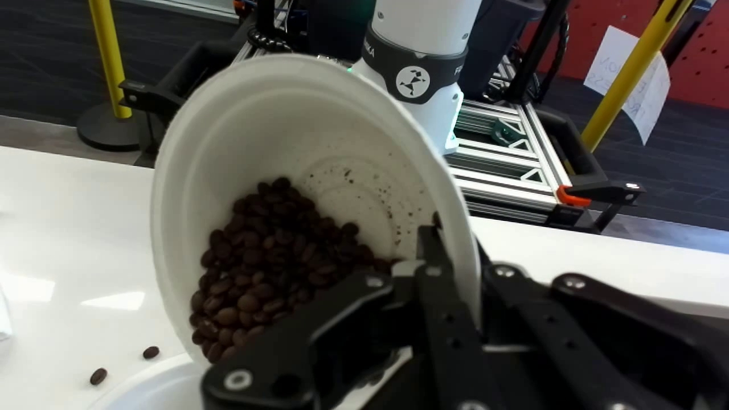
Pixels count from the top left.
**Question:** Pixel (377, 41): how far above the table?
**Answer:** 13.6 cm

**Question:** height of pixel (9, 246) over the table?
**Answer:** 0.0 cm

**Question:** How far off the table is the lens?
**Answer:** 29.8 cm

